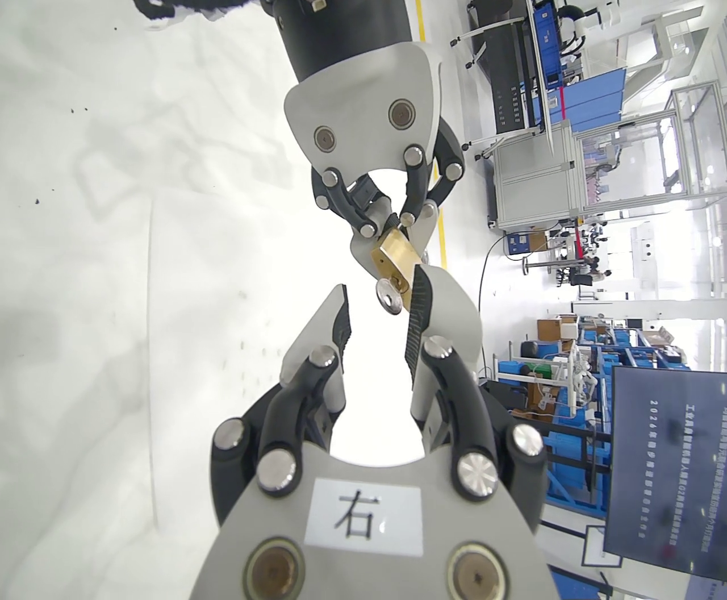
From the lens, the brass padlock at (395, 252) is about 0.15 m away.
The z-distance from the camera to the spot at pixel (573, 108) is 3.29 m.
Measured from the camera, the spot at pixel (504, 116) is 2.58 m away.
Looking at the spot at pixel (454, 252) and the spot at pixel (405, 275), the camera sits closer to the spot at pixel (405, 275).
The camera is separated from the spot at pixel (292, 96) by 0.12 m.
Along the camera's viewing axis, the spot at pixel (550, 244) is 3.60 m out.
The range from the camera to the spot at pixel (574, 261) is 4.33 m.
